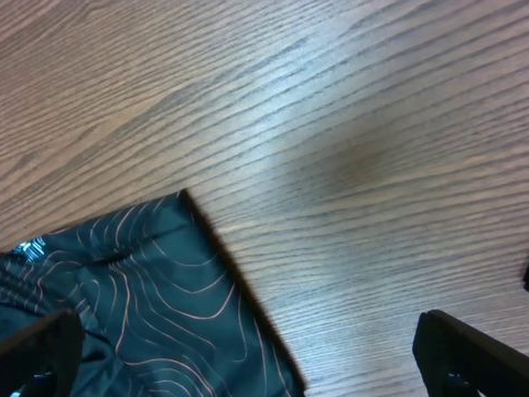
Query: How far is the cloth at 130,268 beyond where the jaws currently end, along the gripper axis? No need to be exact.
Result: approximately 19 centimetres
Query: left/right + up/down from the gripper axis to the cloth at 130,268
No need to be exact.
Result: 11 centimetres to the left and 12 centimetres down
